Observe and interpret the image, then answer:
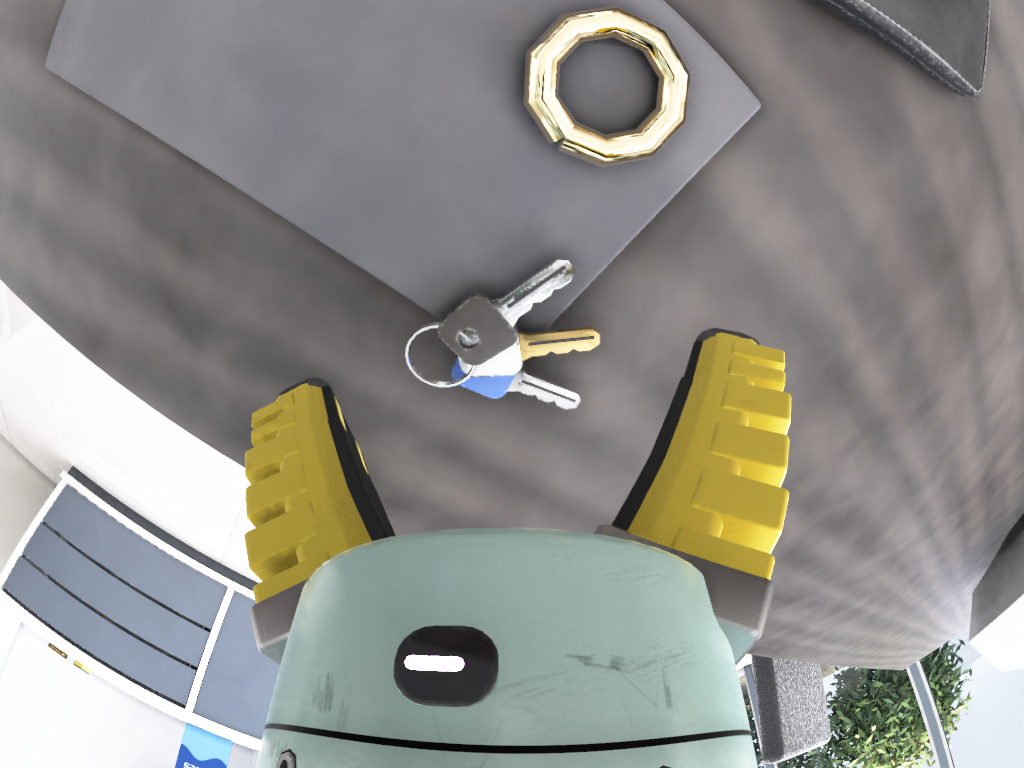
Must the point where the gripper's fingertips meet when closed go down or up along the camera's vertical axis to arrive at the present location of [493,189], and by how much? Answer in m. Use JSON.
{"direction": "up", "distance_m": 0.066}

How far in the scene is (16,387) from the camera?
1.13 meters

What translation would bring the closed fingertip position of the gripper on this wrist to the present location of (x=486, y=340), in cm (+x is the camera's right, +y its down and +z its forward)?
(-0.9, -2.1, 3.0)

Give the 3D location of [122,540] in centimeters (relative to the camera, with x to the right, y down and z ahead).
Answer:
(-186.2, 74.8, 140.8)

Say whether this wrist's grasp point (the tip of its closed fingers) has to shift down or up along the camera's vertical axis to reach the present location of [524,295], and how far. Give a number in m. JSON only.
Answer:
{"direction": "up", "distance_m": 0.035}

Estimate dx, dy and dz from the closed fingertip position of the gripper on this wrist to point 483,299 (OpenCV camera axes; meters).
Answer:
(-0.009, -0.033, 0.021)

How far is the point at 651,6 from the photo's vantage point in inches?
3.49

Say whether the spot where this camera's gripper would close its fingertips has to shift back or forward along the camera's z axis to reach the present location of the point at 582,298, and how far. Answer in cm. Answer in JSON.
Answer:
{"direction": "forward", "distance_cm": 3.8}

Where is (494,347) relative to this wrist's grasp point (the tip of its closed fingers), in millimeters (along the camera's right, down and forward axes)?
(-6, -19, 31)

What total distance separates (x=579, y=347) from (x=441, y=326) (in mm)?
48

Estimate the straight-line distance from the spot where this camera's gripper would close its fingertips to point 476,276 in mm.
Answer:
49

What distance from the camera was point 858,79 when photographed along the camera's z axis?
0.10 metres

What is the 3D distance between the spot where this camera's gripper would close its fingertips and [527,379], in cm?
4.6

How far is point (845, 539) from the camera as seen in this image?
0.27m

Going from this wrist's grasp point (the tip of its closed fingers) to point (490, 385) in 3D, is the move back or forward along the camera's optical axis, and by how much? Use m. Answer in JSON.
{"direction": "forward", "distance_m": 0.046}

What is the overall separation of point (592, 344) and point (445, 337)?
5.1cm

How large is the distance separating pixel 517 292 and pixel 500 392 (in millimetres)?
44

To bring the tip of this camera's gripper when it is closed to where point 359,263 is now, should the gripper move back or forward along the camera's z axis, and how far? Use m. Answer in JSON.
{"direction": "forward", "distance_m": 0.020}

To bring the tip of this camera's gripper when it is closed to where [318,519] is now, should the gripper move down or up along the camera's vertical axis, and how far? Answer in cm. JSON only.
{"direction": "down", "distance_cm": 1.8}

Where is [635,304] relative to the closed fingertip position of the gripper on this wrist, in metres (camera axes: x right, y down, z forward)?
(0.046, -0.036, 0.039)
